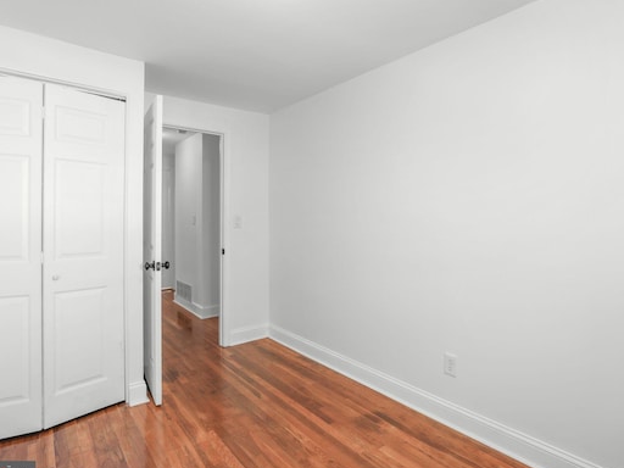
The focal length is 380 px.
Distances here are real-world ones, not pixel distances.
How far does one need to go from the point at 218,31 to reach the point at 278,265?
8.11 ft

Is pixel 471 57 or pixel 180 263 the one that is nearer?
pixel 471 57

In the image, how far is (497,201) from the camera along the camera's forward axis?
7.20 feet

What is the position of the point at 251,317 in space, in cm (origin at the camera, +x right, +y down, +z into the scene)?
(-66, 93, 432)

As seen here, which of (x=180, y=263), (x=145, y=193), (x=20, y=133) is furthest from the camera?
(x=180, y=263)

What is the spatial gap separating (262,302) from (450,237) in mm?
2541

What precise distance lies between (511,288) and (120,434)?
2.56 m

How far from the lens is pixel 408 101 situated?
2.73m

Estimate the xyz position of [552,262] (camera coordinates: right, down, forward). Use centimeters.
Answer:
(130, 15, 195)

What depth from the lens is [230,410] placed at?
2760mm

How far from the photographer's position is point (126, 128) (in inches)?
114

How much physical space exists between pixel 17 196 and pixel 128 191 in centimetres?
62

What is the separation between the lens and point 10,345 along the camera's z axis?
2.50 meters

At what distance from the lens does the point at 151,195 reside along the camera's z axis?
2878 millimetres

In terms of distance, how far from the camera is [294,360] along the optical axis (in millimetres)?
3715

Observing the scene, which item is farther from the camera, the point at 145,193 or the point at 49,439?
the point at 145,193

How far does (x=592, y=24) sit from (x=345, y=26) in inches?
52.4

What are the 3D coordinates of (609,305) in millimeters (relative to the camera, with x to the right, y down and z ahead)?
(1451, 347, 1736)

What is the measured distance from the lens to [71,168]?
2672 millimetres

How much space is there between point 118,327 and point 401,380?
6.98 feet

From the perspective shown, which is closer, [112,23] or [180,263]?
[112,23]

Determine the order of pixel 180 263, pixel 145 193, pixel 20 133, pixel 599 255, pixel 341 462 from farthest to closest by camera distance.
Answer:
pixel 180 263, pixel 145 193, pixel 20 133, pixel 341 462, pixel 599 255

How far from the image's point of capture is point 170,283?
7.35 meters
